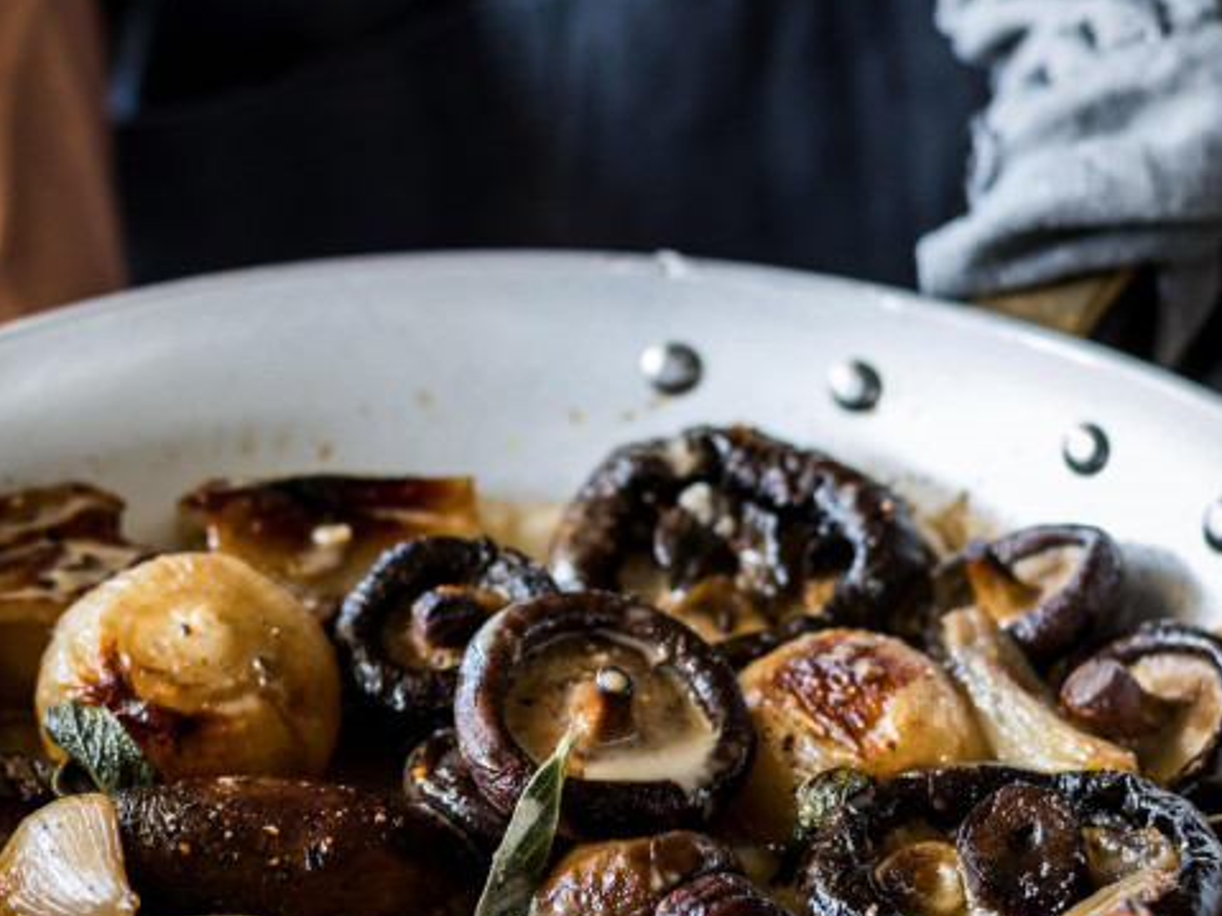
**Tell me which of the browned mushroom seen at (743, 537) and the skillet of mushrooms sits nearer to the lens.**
Pretty sure it's the skillet of mushrooms.

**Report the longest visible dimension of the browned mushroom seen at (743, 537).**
58 mm or so.

